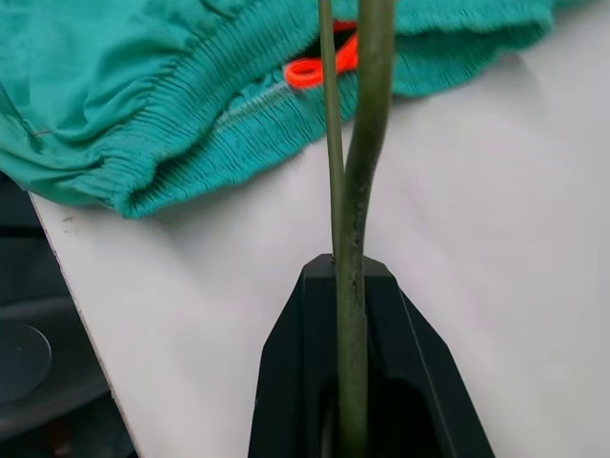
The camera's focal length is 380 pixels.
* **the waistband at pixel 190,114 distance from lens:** 5.7 in.
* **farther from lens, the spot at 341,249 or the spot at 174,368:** The spot at 174,368.
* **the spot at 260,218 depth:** 6.4 in.
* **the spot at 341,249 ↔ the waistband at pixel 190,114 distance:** 4.2 in.
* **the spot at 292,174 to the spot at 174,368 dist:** 3.7 in.
